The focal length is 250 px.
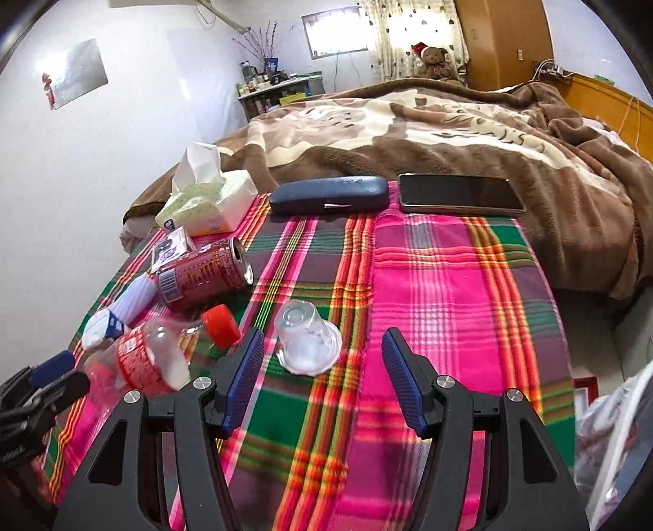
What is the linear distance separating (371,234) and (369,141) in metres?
0.339

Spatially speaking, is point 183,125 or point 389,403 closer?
point 389,403

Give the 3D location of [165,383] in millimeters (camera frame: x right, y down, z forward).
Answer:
(-102, 74, 132)

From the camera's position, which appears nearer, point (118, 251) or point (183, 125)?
point (118, 251)

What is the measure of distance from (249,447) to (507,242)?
274mm

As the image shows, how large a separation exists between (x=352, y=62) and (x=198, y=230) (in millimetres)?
2437

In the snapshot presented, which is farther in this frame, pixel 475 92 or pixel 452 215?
pixel 475 92

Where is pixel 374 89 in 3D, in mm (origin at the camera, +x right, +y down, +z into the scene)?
(297, -999, 1097)

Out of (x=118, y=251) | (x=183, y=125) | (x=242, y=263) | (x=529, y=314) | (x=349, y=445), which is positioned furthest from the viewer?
(x=183, y=125)

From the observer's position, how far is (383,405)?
0.434 ft

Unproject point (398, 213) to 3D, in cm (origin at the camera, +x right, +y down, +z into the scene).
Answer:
(8.5, -6.3, 25.7)

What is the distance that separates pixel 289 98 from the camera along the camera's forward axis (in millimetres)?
1835

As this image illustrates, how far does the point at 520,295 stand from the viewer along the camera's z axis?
0.503 feet

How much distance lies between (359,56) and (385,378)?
8.547 ft

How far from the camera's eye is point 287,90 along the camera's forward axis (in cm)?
188.3

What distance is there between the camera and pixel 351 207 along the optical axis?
26.9cm

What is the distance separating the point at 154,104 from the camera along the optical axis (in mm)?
1065

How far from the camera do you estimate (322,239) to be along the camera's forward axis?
25.6 cm

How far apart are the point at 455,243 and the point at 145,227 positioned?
714 mm

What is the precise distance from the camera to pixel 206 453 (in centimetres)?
4.5

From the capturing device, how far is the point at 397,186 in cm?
28.1

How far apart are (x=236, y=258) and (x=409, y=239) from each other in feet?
0.516

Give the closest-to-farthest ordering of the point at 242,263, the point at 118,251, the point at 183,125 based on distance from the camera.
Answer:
the point at 242,263
the point at 118,251
the point at 183,125
